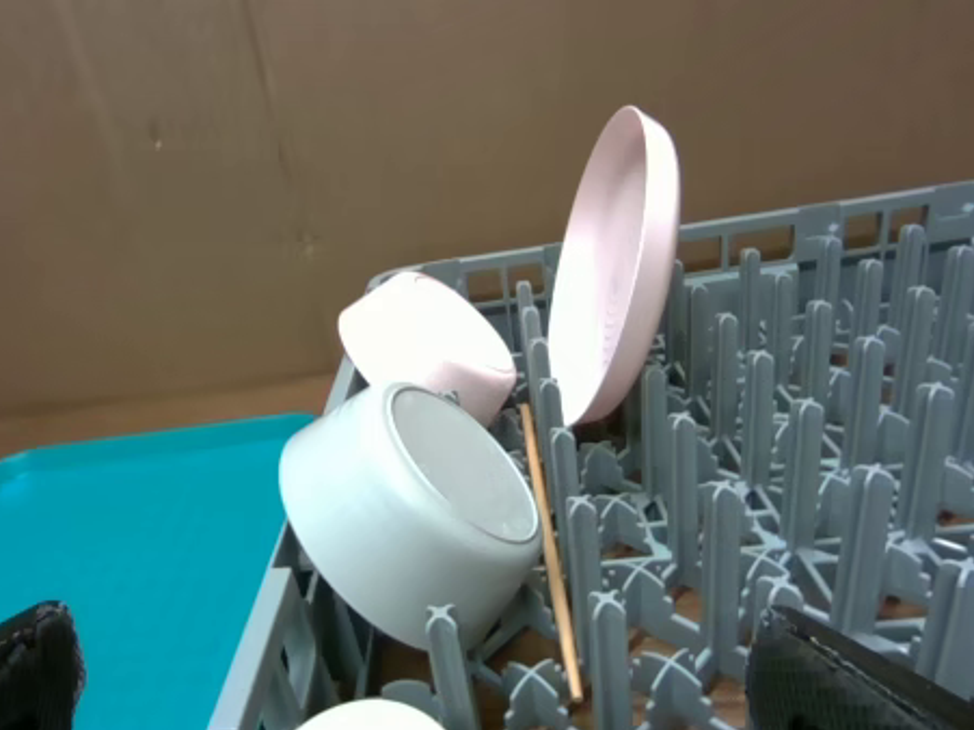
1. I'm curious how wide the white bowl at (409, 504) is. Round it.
Approximately 4 in
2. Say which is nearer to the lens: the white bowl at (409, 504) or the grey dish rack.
The white bowl
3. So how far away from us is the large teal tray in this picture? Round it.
Approximately 19 in
